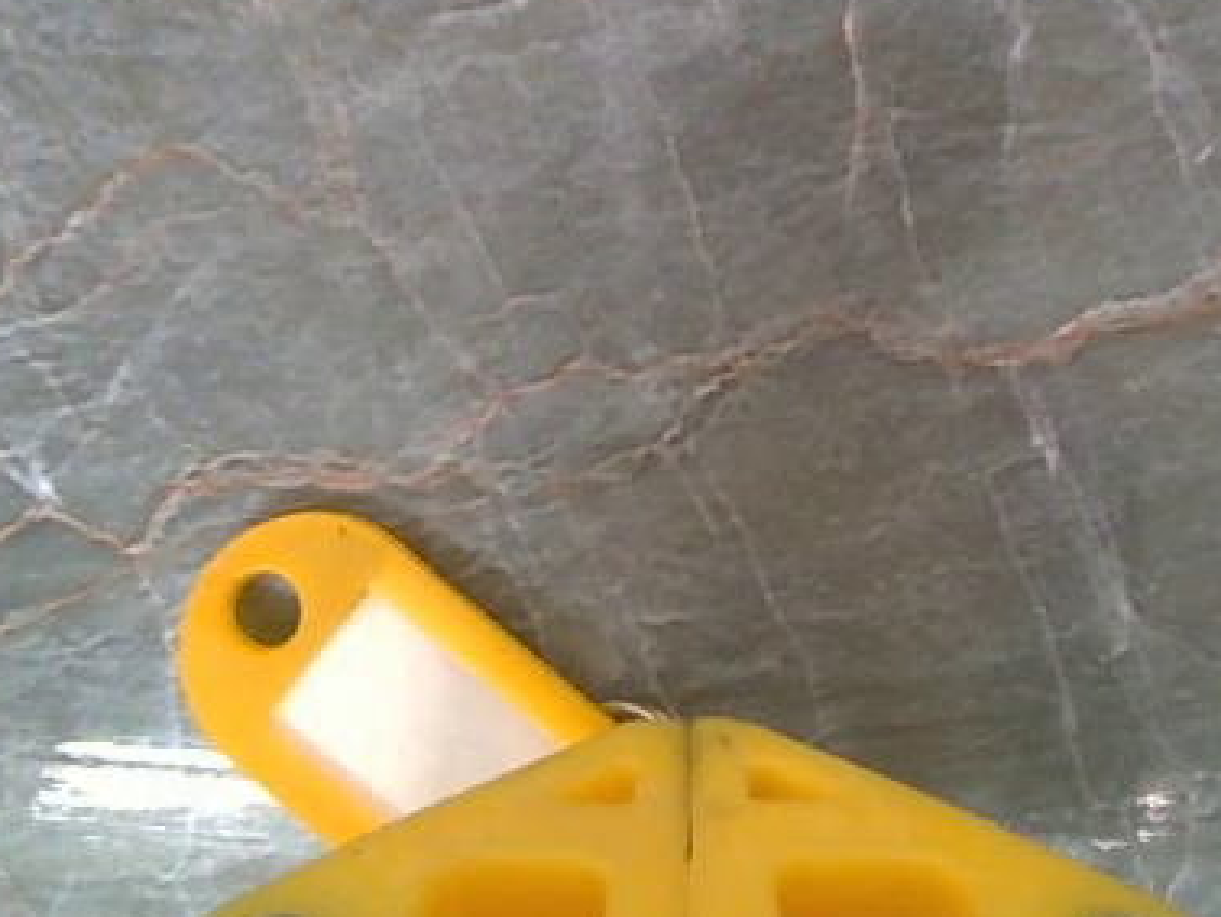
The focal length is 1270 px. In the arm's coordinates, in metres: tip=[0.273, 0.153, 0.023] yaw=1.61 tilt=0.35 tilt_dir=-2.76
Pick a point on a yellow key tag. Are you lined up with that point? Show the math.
Yellow key tag: at (341, 672)
Spot straight below the gripper: (717, 714)
Gap right in the image ≈ -0.031 m
Gap up in the image ≈ 0.004 m
Image right, in the arm's axes = (cos(yaw), sin(yaw)) = (cos(1.61), sin(1.61)) = (-0.039, 0.999)
Image up, in the arm's axes = (-sin(yaw), cos(yaw)) = (-0.999, -0.039)
Move = gap right × image right + gap up × image up = -0.031 × (-0.039, 0.999) + 0.004 × (-0.999, -0.039) = (-0.003, -0.031) m
Target = tip + move = (0.273, 0.153) + (-0.003, -0.031) = (0.270, 0.122) m
Distance to move = √((-0.003)² + (-0.031)²) = 0.031 m
Lined up (within 0.02 m)? 0.031 ≥ 0.02, so no
